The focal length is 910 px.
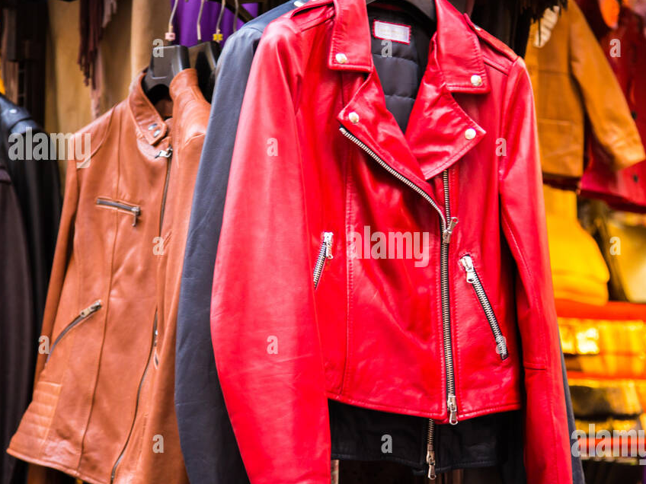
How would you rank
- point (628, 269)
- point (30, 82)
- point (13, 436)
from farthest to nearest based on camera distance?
point (628, 269) > point (30, 82) > point (13, 436)

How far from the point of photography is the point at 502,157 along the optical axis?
1695mm

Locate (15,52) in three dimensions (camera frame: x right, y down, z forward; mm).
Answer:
(-932, -574, 2871)

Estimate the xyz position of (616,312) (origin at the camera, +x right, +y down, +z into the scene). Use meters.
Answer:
(1.21, 0.29, 3.66)

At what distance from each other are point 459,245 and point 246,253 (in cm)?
40

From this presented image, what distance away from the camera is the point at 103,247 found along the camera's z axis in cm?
216

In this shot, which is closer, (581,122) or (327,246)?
(327,246)

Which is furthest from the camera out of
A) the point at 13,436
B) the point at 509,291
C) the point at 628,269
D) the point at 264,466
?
the point at 628,269

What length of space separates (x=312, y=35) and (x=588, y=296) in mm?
2052

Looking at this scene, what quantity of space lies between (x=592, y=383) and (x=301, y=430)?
2.29m

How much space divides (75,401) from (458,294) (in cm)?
95

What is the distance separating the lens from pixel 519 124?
1713 millimetres

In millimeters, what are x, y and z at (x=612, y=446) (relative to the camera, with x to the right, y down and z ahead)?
(1107, 783, 3393)

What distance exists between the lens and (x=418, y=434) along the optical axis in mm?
1647

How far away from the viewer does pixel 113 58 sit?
8.96 ft

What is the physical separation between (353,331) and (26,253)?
103cm

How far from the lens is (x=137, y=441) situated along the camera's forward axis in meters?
1.93

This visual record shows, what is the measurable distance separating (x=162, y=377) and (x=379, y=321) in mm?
406

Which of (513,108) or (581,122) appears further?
(581,122)

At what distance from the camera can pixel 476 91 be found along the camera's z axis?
1.69 meters

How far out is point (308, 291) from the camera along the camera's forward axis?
1479 mm

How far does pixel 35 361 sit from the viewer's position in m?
2.21

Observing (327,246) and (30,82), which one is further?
(30,82)
